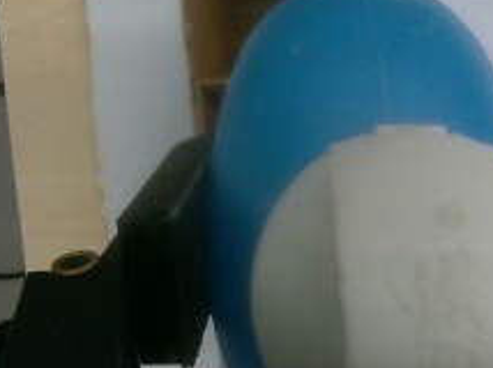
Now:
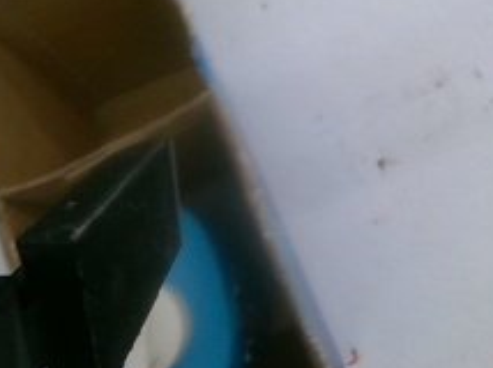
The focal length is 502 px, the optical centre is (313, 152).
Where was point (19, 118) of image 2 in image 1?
[205, 12]
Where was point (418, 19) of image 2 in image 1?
out of view
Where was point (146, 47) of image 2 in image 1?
out of view
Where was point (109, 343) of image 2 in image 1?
on the gripper
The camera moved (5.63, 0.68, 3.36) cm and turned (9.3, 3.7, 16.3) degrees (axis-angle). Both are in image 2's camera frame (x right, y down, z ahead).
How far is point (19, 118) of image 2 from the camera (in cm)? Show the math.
Same point in image 1: (205, 12)
Lens distortion: small
With the camera's turn undone = (205, 12) rotated by (-9.3, -3.7, -16.3) degrees = (151, 134)
Parallax in x = 151 - 19 = 132 px
Pixels from centre = 151 - 313 = -162 px
Depth = (focal length * move right - pixels from centre * move ahead) / parallax = (502 * 5.63 - (-162) * 3.36) / 132 = (2826.26 - (-544.32)) / 132 = 3370.58 / 132 = 25.5 cm
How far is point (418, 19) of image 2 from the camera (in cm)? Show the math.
Same point in image 1: out of view, so can't triangulate
Depth by eye ~ 39.3 cm
